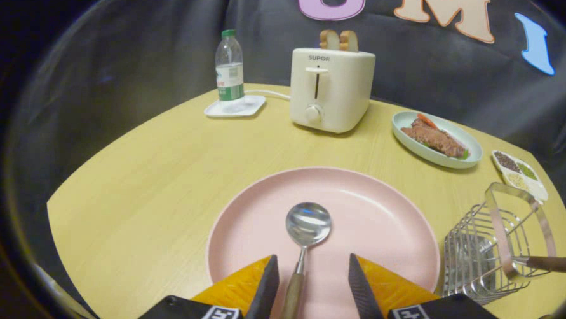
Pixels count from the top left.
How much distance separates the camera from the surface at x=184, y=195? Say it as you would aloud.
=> Twenty-seven centimetres.
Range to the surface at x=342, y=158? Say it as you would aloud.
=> Thirty-one centimetres.
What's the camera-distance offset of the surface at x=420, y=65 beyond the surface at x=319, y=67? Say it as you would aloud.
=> Sixteen centimetres.
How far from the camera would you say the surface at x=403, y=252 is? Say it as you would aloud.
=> Sixteen centimetres.
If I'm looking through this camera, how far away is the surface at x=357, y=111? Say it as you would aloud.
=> Thirty-seven centimetres.
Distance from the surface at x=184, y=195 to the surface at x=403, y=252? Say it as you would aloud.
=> Twenty-eight centimetres.
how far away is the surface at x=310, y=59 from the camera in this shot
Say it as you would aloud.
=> Thirty-one centimetres.
